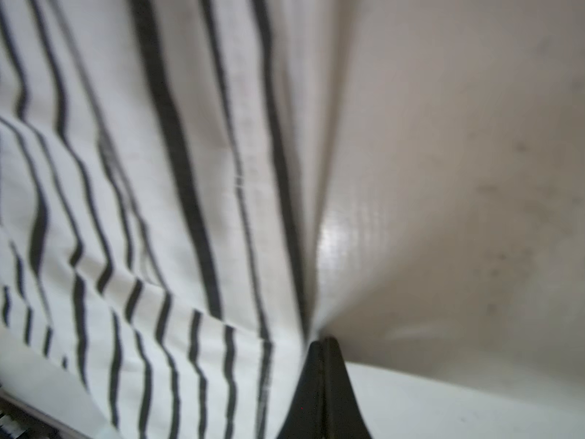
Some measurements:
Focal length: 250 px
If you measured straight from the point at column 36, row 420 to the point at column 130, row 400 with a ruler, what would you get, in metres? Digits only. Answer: 0.364
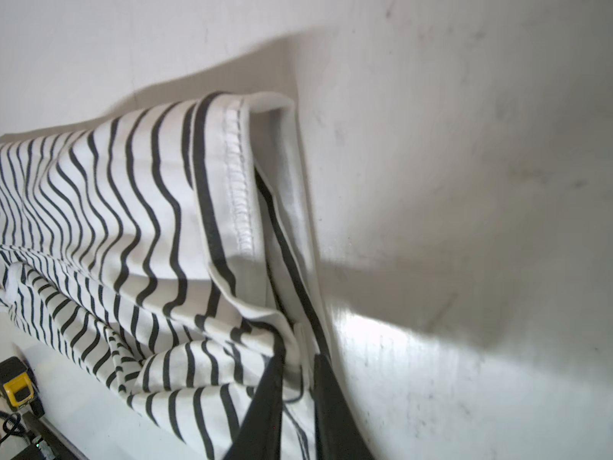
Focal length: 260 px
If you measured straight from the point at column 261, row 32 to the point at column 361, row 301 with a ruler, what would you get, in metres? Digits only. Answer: 0.103
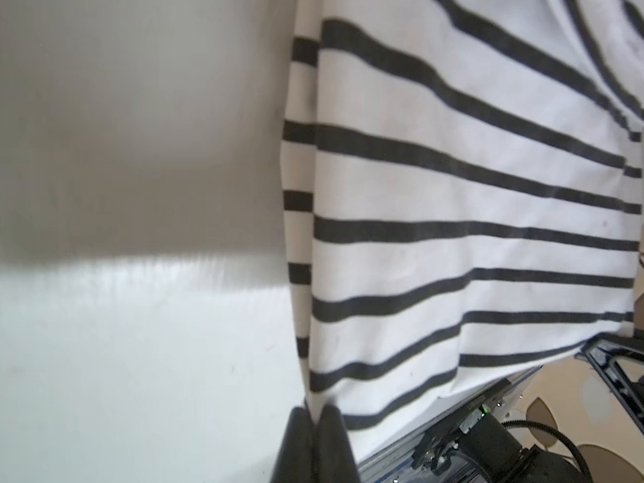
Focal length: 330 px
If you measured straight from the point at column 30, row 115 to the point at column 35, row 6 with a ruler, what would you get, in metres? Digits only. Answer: 0.019
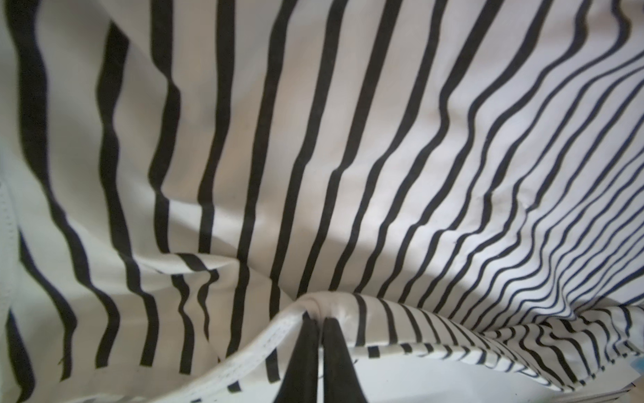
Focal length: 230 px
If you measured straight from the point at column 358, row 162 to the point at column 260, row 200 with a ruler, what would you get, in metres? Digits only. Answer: 0.049
